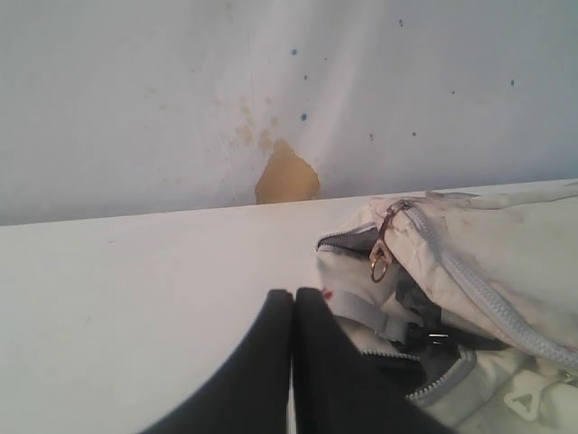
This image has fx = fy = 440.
**how far is the spot at pixel x=297, y=208 from the spot at pixel x=387, y=79 in real life
[mm] Return JSON.**
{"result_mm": 260}

**How far is the spot at pixel x=324, y=109 from where the picture was taken, in mm? Return JSON.**
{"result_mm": 749}

**Distance of the spot at pixel x=386, y=174 from the lens, in mm? Return JSON.**
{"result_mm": 806}

**How far is it from the spot at pixel x=431, y=99 over to the spot at pixel x=324, y=109, in mm? Return JSON.**
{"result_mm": 180}

**Estimate the distance from the camera to the spot at pixel x=387, y=79. [mm] Return JSON.**
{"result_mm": 734}

**How far away does the spot at pixel x=50, y=172 sit from the point where this was shot, in mm? Return JSON.**
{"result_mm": 759}

